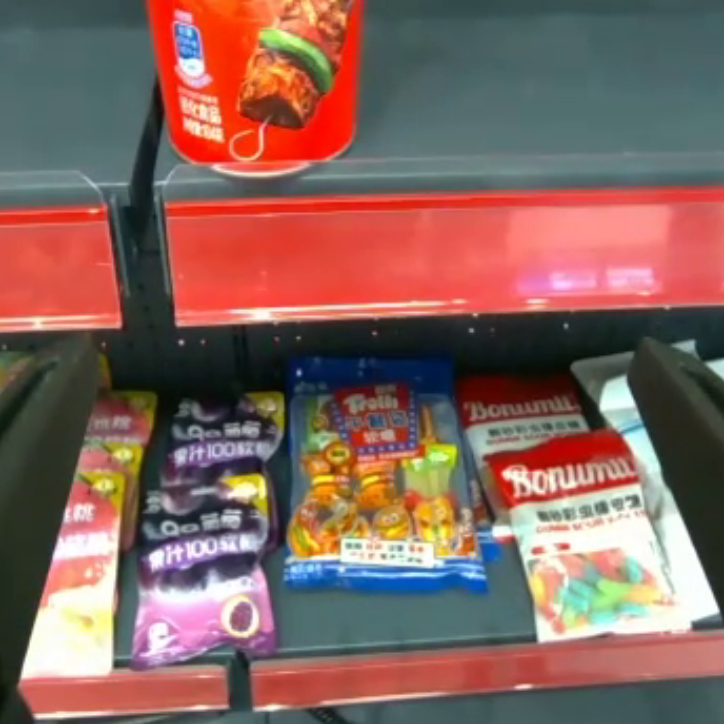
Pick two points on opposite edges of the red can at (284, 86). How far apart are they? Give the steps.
True size ≈ 6.0 cm
Opposite edges: (161, 86), (356, 86)
Size in the image = 356 - 161 = 195 px
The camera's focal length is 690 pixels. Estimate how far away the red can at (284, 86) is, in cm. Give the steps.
Depth = focal length · true size / size in the image = 690 · 6.0 / 195 = 21.2 cm
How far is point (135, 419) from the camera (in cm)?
65.6
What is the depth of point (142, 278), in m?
0.232
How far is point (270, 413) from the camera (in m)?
0.653
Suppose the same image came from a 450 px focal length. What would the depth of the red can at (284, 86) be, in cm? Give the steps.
Depth = focal length · true size / size in the image = 450 · 6.0 / 195 = 13.8 cm
